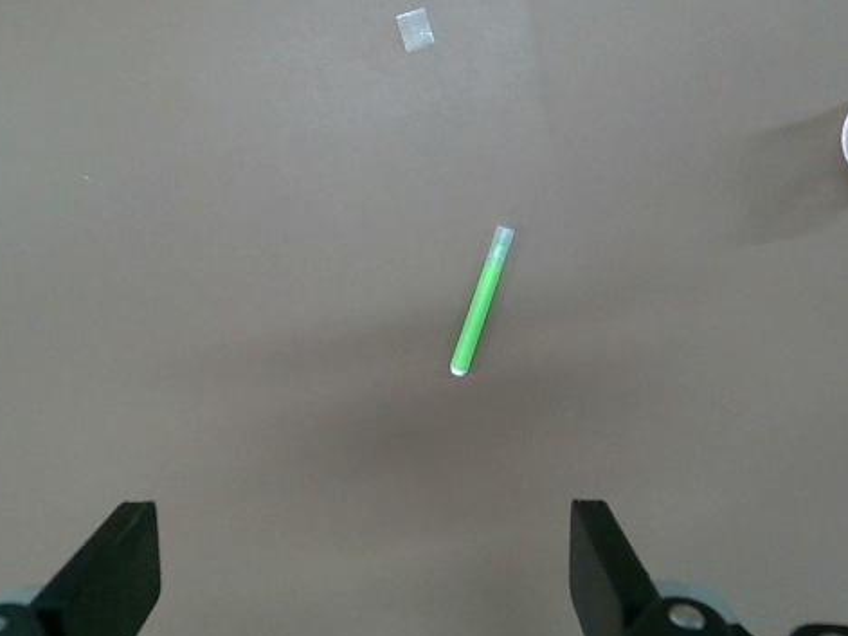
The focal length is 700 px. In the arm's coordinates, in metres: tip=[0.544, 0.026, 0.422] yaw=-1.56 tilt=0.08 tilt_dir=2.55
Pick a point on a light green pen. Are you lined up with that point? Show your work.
Light green pen: at (490, 274)
Going straight down, the gripper lands at: (422, 245)
Offset right in the image ≈ 0.056 m
Offset up in the image ≈ -0.025 m
Image right, in the arm's axes = (cos(yaw), sin(yaw)) = (cos(-1.56), sin(-1.56)) = (0.011, -1.000)
Image up, in the arm's axes = (-sin(yaw), cos(yaw)) = (1.000, 0.011)
Move = offset right * image right + offset up * image up = 0.056 * (0.011, -1.000) + (-0.025) * (1.000, 0.011) = (-0.024, -0.056) m
Goal = tip + move = (0.544, 0.026) + (-0.024, -0.056) = (0.520, -0.030) m
Length of the move = sqrt((-0.024)^2 + (-0.056)^2) = 0.061 m
Lined up (within 0.02 m)? 0.061 >= 0.02, so no
